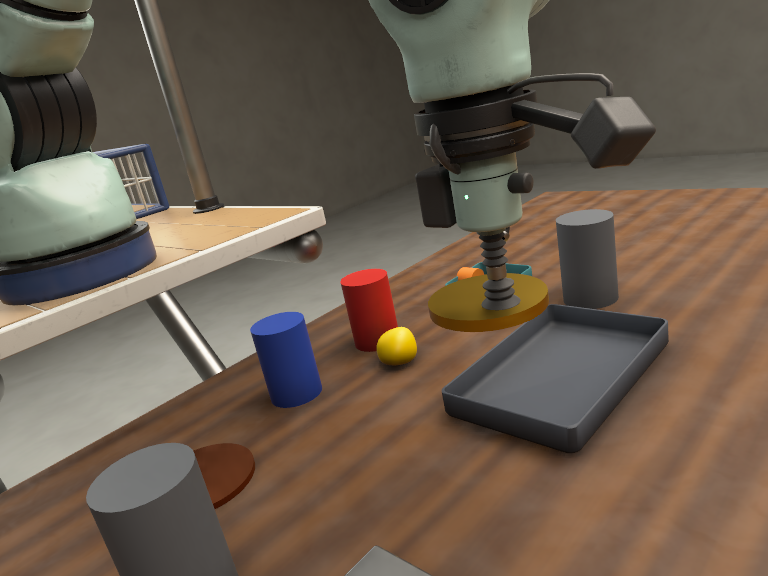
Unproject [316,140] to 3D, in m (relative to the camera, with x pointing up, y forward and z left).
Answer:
(1.341, 5.309, 0.614)

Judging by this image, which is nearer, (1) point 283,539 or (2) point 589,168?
(1) point 283,539

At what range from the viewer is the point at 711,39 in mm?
4552

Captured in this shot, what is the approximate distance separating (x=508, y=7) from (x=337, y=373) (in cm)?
49.0

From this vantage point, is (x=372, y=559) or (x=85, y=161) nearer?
(x=372, y=559)

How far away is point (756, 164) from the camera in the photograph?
4.294 meters

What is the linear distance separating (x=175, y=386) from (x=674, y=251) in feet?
7.608

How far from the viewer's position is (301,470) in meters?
0.534

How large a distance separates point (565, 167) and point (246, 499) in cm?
549.9

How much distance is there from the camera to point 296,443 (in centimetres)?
57.7

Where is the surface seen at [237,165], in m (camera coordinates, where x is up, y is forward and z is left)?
(0.994, 4.740, 1.189)

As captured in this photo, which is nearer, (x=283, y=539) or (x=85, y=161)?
(x=283, y=539)

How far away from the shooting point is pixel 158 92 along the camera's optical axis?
165.88 inches

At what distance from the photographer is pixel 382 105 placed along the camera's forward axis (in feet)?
19.296

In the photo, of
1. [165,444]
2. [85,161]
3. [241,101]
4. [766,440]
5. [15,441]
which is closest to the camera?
[165,444]

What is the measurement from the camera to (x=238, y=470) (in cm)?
54.3

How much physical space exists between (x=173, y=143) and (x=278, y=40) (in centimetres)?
134.6

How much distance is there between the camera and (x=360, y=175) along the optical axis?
18.869 feet

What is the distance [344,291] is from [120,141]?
390.9cm

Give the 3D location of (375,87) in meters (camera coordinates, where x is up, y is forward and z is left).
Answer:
(1.987, 5.787, 0.084)

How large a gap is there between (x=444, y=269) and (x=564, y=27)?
5093 mm

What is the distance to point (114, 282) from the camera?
24.41 inches

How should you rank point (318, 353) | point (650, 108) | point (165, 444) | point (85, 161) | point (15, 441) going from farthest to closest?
1. point (650, 108)
2. point (15, 441)
3. point (318, 353)
4. point (85, 161)
5. point (165, 444)
